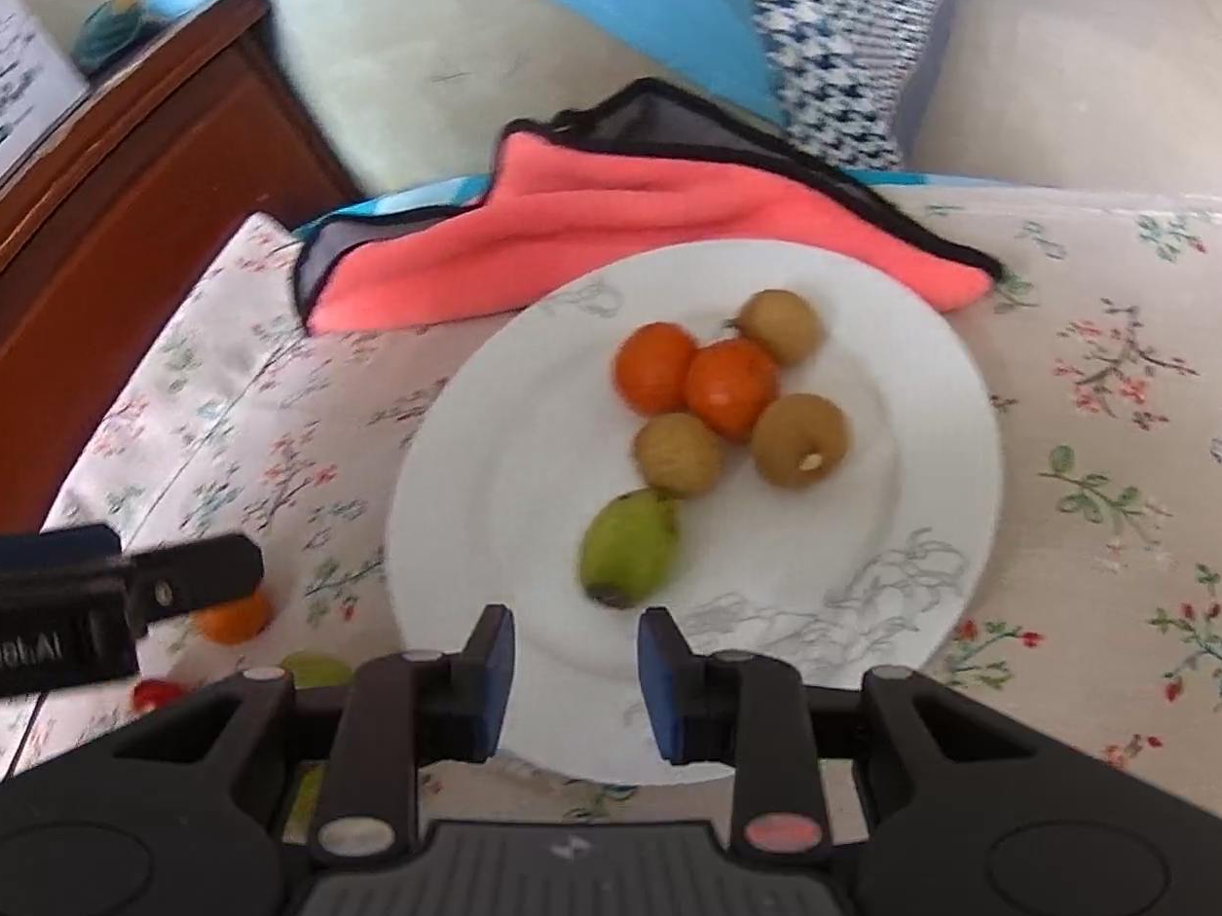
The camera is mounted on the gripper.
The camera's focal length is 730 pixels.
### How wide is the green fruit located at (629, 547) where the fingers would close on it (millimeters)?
26 millimetres

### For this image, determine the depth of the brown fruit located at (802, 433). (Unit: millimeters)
199 millimetres

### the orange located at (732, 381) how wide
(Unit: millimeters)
27 millimetres

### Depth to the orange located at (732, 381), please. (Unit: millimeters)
217 millimetres

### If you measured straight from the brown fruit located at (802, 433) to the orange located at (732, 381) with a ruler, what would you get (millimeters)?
29 millimetres

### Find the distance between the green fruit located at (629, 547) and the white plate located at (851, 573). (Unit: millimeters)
63 millimetres

